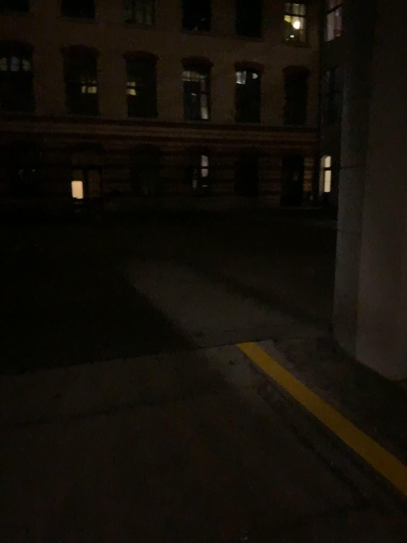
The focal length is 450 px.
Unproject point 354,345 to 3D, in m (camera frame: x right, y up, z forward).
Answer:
(1.19, -0.63, 3.56)

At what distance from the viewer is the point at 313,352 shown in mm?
3635

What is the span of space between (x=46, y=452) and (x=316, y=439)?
4.74ft

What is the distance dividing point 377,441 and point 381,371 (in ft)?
2.70

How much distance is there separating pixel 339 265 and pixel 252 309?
1.39 meters

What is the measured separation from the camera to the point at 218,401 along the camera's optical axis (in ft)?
9.52

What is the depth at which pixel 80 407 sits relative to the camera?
281cm

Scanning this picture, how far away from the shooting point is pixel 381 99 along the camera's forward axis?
3.00 m

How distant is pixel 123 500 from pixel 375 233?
229cm

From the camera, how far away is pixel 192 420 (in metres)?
2.68

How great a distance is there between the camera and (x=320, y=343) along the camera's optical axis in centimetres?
379

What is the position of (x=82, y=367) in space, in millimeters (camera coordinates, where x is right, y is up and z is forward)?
(-898, -759, 3396)

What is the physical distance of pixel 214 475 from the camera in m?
2.20

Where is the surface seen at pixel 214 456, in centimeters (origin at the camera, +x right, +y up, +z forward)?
(6, -98, 235)

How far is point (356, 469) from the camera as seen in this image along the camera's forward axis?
2.26 metres

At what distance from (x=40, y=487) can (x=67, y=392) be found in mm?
922

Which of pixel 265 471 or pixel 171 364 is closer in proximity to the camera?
pixel 265 471

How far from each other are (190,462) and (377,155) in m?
2.27

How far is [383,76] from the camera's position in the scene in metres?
2.98
